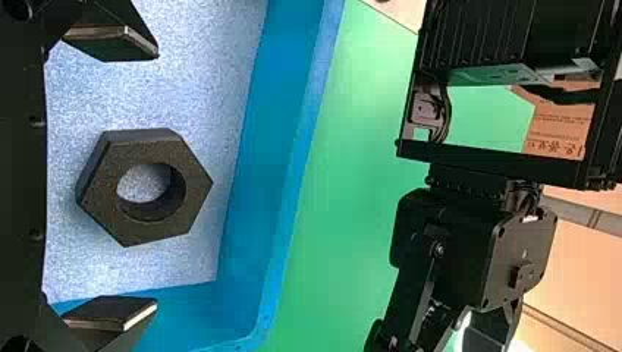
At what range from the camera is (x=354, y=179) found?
0.468 meters

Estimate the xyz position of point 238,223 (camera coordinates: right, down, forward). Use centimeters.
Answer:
(-7.7, 4.6, 32.7)

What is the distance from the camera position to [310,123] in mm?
265

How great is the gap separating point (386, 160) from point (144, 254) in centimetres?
35.6

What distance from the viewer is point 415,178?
56.1 cm

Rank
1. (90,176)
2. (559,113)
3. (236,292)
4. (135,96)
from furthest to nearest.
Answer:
1. (559,113)
2. (236,292)
3. (135,96)
4. (90,176)

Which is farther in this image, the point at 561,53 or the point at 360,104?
the point at 360,104

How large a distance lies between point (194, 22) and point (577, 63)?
0.895 feet

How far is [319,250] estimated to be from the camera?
1.521 feet

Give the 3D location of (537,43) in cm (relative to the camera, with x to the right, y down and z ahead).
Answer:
(10.2, -6.2, 14.2)

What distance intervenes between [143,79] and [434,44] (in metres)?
0.230

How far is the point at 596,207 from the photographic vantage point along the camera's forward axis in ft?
5.728

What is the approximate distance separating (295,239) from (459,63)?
31.6 cm

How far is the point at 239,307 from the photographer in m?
0.316

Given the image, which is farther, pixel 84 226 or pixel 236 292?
pixel 236 292

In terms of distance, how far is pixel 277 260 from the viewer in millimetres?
287

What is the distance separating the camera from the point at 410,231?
17.0 centimetres

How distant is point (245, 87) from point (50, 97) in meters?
0.157

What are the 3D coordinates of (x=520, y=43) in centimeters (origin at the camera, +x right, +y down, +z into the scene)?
(9.6, -6.3, 14.6)

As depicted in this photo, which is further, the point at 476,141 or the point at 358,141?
the point at 476,141

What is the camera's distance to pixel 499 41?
6.02 inches

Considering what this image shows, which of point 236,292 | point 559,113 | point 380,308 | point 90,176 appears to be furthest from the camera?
point 559,113

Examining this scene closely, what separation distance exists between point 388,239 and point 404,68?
0.287m
